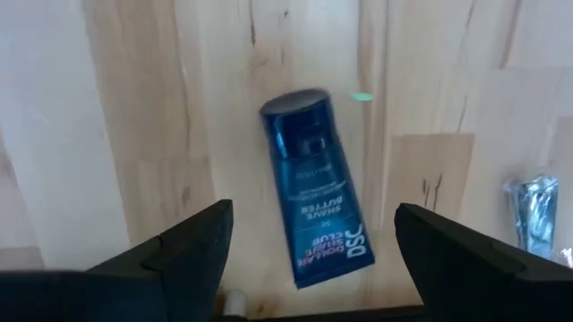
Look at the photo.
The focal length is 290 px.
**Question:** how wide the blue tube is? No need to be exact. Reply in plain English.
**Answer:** Somewhere near 3 centimetres.

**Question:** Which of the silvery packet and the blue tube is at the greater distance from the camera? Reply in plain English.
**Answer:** Looks like the silvery packet.

